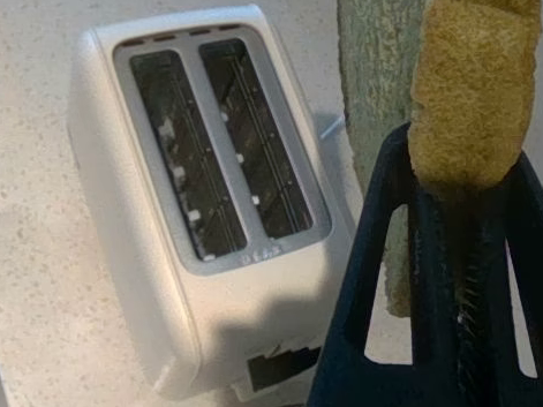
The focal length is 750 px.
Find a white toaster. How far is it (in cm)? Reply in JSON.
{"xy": [221, 219], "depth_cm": 42.5}
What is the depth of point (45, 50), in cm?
58.7
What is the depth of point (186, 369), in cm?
41.0
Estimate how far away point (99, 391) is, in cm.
51.6
